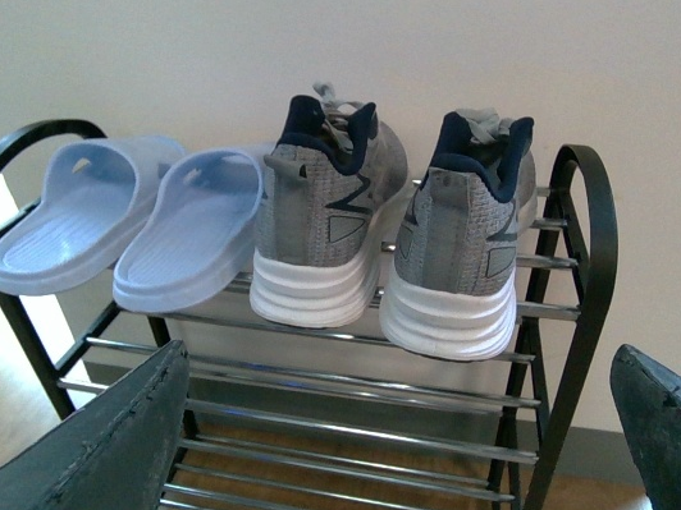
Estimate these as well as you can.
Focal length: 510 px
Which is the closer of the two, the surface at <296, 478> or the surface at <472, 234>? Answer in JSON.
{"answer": "surface at <472, 234>"}
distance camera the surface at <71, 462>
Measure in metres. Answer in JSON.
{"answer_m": 0.07}
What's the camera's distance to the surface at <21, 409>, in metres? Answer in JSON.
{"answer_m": 0.94}
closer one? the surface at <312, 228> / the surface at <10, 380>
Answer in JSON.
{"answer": "surface at <312, 228>"}
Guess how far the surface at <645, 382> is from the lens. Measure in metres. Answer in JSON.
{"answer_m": 0.09}
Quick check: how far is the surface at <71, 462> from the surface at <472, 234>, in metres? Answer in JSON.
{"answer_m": 0.24}
